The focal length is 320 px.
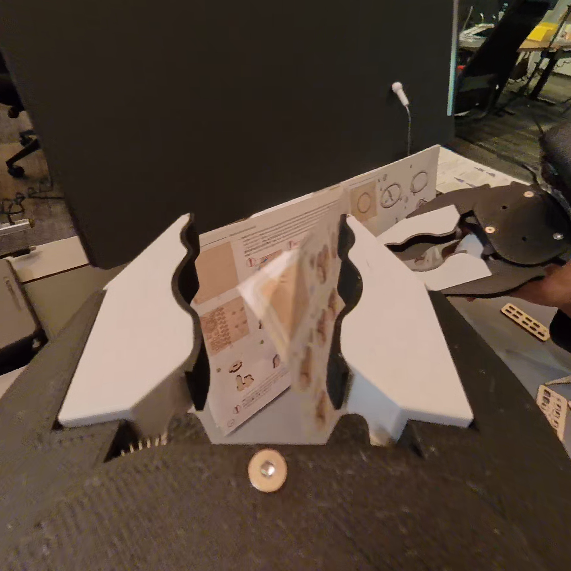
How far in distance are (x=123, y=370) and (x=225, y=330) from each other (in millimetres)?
183

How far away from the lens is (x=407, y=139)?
370mm

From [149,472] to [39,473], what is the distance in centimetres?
2.0

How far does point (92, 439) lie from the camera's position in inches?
2.36

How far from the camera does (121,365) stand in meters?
0.072

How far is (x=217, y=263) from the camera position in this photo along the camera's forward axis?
0.768 feet

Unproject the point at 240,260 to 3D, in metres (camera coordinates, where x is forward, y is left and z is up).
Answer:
(0.245, 0.035, 0.021)

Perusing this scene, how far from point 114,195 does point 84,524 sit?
191mm

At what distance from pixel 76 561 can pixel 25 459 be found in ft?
0.073

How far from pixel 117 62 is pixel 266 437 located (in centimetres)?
29.6

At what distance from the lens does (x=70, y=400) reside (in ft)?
0.214

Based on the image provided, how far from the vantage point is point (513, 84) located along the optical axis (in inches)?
165.85

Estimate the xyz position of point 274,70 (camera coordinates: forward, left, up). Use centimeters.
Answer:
(23.9, 1.0, 17.2)

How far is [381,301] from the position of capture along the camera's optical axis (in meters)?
0.090

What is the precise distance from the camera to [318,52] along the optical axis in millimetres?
259

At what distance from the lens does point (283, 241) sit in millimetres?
265

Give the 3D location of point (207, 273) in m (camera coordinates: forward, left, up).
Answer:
(0.231, 0.057, 0.010)
